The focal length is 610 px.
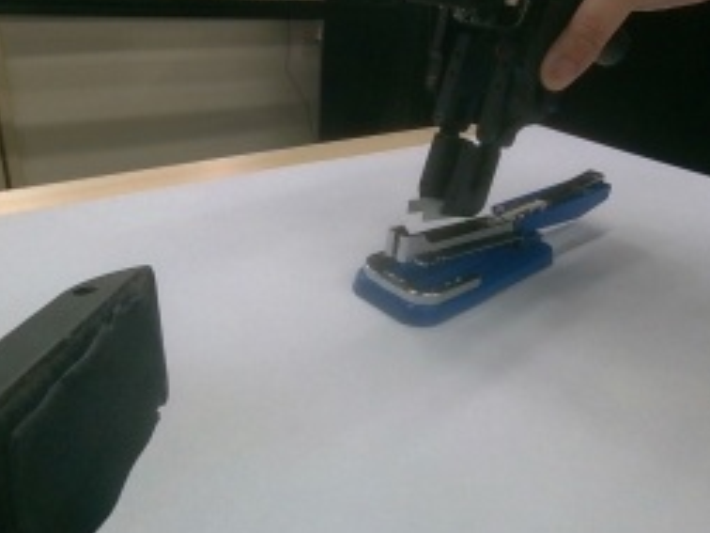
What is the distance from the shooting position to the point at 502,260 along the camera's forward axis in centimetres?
35.7

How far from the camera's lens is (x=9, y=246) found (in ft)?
1.171

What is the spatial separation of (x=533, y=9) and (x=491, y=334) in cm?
15.7

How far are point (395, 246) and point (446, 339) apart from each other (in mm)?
54

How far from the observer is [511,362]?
0.954ft

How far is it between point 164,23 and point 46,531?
5.001 ft

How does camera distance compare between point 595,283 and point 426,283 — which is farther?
point 595,283

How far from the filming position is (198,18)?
4.403ft

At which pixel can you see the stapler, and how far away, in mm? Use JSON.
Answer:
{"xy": [460, 263], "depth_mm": 336}

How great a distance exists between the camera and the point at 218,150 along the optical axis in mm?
1633

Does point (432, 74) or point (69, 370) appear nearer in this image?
point (69, 370)

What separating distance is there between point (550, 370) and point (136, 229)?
261mm

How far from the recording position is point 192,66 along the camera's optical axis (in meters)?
1.497

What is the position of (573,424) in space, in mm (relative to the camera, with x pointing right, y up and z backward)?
(92, -66, -254)

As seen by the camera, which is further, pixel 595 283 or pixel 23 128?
pixel 23 128

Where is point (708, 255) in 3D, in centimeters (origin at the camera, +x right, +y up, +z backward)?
(25.4, 0.8, -42.7)

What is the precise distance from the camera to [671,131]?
854 mm

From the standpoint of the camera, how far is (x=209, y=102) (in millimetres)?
1562

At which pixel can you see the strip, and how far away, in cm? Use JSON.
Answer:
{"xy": [424, 210], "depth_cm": 32.9}
